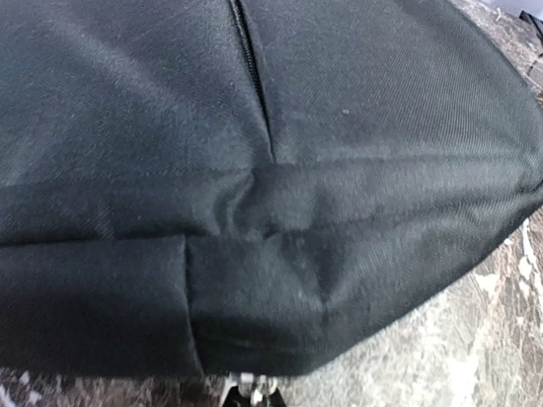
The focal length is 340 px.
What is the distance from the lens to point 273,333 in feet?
0.414

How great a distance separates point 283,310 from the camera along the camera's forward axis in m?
0.127

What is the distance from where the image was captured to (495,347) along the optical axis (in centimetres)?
13.4

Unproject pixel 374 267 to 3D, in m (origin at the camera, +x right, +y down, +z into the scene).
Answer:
(0.045, 0.027, 0.142)

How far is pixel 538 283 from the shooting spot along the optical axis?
154 millimetres

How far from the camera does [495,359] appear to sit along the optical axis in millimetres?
131

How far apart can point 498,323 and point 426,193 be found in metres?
0.079

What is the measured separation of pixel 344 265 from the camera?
13.9 cm

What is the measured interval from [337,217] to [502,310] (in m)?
0.105

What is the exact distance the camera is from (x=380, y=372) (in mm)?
129

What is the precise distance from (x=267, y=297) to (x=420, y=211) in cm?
8.9

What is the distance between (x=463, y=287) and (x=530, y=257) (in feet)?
0.201

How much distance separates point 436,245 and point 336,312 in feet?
0.214

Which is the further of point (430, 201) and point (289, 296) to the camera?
point (430, 201)

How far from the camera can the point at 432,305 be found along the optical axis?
0.146 metres

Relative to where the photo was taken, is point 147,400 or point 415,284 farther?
point 415,284

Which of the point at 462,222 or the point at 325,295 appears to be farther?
the point at 462,222

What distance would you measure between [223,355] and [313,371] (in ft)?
0.125

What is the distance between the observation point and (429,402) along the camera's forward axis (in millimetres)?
121

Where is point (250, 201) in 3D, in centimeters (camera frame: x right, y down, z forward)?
(-0.9, -0.1, 14.9)

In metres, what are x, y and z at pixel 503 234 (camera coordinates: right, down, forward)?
(0.138, 0.017, 0.169)
